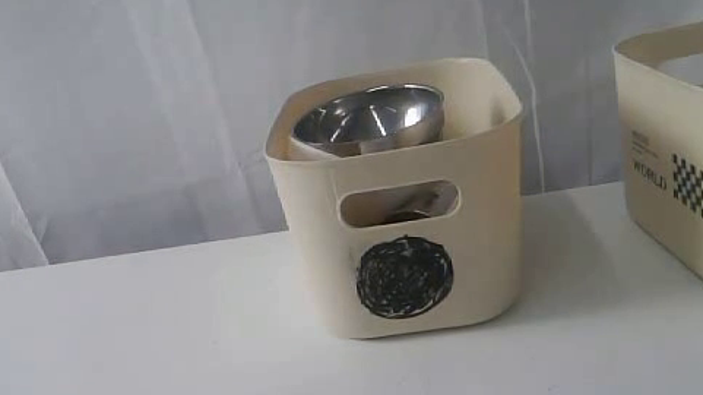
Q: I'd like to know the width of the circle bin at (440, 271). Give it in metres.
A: 0.156 m
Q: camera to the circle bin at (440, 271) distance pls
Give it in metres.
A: 0.484 m
